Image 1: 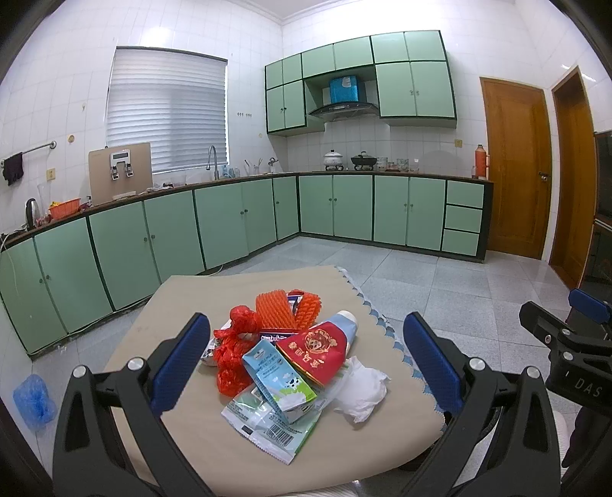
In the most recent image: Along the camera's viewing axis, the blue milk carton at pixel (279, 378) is 10.9 inches out.
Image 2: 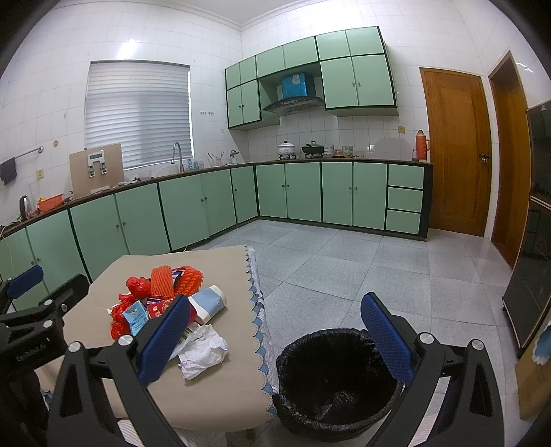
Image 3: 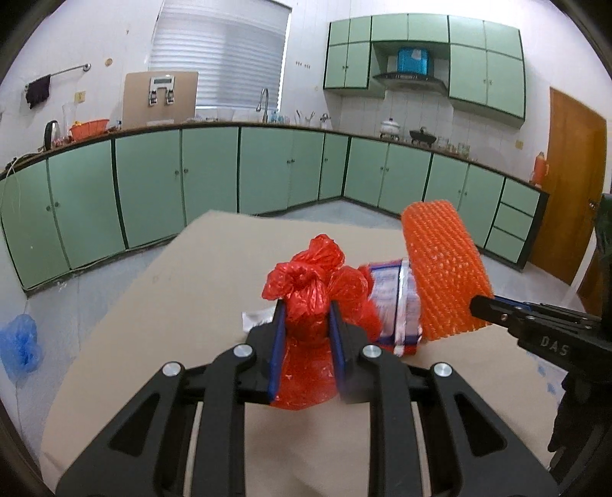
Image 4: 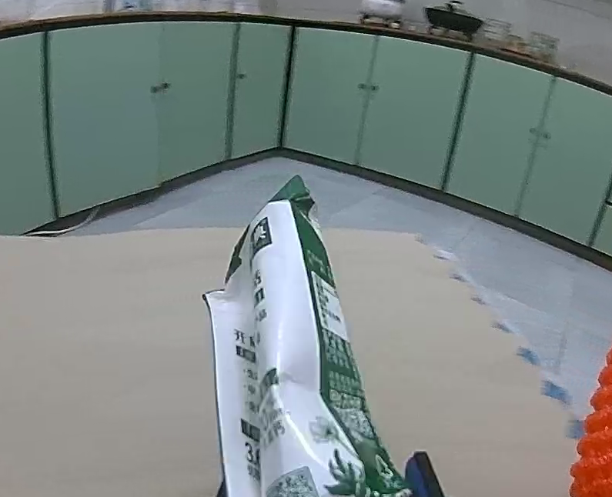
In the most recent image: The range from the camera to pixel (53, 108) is 54.8 inches.
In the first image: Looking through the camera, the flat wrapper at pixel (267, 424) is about 9.0 inches away.
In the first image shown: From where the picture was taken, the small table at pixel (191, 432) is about 8.4 inches away.
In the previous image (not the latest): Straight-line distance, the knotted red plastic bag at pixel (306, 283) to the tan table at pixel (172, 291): 9.7 inches.
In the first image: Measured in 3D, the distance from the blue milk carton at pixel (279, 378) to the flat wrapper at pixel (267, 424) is 2.6 inches.
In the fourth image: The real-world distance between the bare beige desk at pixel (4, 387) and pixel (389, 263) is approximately 12.4 inches.
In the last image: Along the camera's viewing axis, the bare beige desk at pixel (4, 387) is 9.4 inches out.
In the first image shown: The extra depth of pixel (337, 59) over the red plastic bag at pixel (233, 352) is 65.9 inches.
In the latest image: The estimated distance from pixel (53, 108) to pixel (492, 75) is 67.3 inches.
